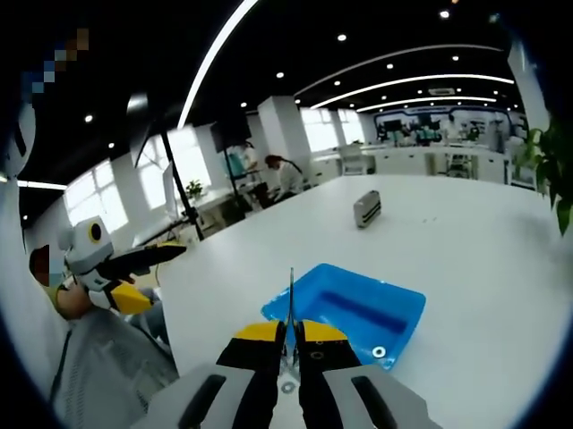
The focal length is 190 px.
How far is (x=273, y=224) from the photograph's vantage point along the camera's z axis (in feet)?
2.174

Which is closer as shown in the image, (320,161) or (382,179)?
(382,179)

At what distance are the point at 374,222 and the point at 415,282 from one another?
0.256 meters

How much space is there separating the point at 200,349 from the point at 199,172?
4.448 m

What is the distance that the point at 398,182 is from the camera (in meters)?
0.767

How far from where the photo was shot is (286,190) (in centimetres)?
226.7

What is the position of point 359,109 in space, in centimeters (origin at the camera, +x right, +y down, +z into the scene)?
(248.8, -422.7, 536.5)

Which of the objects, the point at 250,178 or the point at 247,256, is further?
the point at 250,178

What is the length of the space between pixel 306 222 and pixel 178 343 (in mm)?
482

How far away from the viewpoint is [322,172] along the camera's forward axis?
3425 millimetres

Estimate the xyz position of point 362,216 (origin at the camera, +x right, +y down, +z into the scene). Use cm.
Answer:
(18.2, -3.1, 44.5)

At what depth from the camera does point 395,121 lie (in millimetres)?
4035

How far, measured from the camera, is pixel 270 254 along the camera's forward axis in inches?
18.36

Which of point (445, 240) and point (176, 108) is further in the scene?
point (176, 108)

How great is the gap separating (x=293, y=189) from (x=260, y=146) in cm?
283.1

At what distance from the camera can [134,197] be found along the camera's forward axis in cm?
306.2

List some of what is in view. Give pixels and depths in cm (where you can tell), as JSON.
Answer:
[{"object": "washer", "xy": [378, 353], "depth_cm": 16.3}, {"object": "tweezers", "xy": [291, 290]}]

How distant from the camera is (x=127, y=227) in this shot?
3.035m
